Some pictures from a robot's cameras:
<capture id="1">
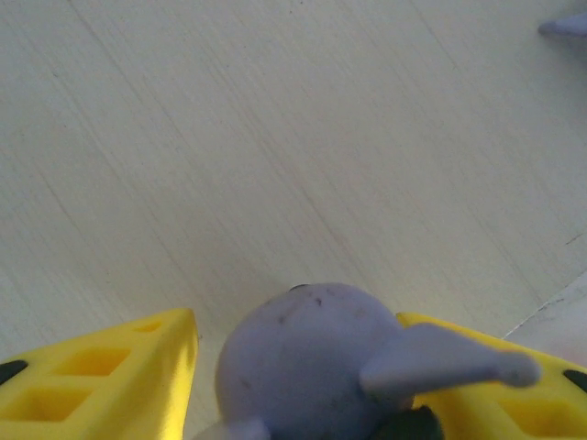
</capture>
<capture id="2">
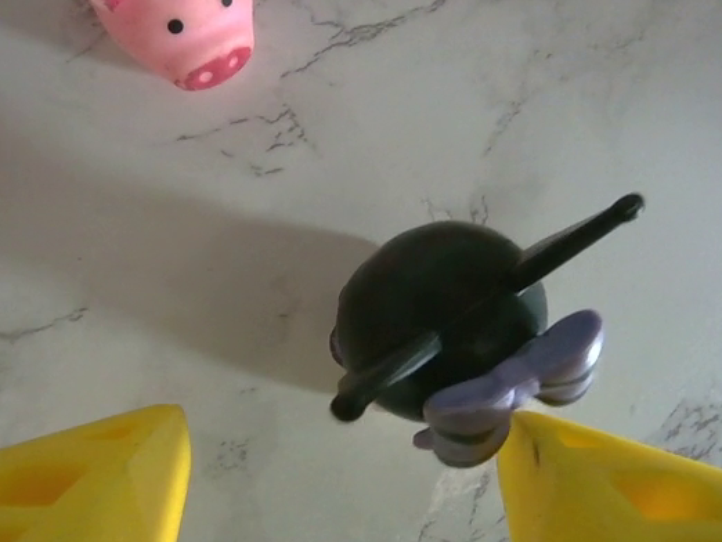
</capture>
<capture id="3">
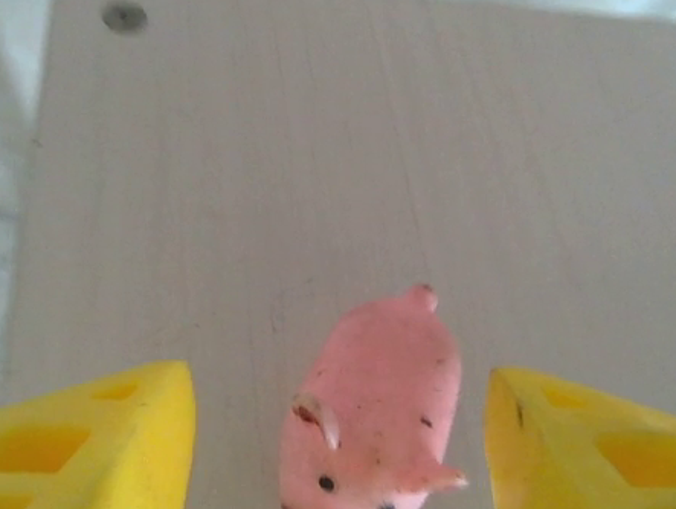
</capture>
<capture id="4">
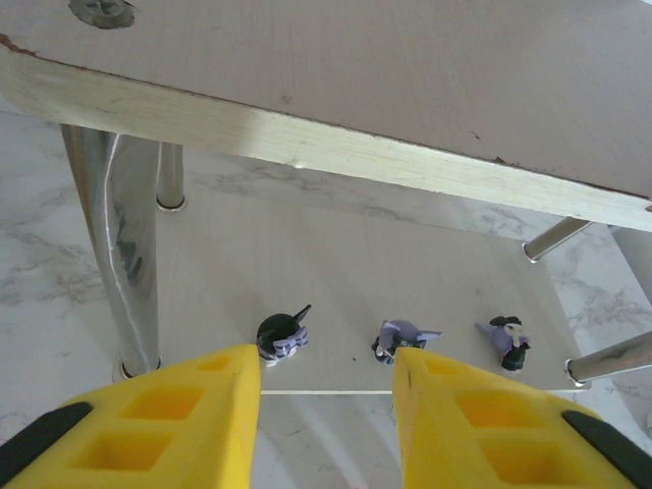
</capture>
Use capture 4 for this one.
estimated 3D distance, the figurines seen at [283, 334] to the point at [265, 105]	0.245 m.
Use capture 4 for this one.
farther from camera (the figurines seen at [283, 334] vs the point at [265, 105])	The figurines seen at [283, 334].
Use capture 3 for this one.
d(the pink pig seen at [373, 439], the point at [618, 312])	0.089 m.
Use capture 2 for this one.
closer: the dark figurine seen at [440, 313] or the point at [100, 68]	The dark figurine seen at [440, 313].
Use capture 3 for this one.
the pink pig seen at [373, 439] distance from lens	0.107 m.
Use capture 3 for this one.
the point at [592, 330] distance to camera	0.157 m.
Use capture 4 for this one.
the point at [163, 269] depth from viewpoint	0.353 m.
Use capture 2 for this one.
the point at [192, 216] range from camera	0.117 m.
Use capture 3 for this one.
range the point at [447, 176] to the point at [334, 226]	0.038 m.
